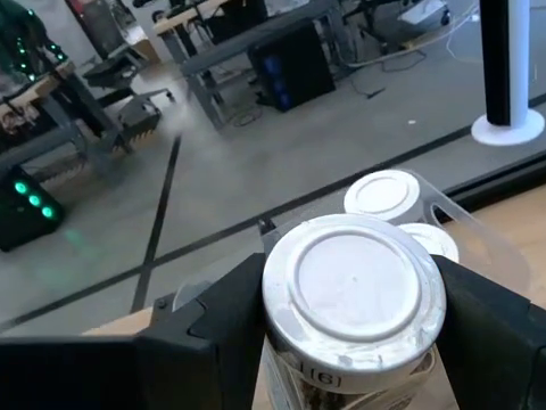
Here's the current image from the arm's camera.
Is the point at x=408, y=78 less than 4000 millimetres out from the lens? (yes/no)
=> yes
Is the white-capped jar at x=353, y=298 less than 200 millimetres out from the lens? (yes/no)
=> yes
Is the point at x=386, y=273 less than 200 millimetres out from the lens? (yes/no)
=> yes
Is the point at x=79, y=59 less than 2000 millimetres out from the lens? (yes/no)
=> no
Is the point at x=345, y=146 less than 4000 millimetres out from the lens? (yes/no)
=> yes
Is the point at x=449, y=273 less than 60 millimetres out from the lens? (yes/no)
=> no
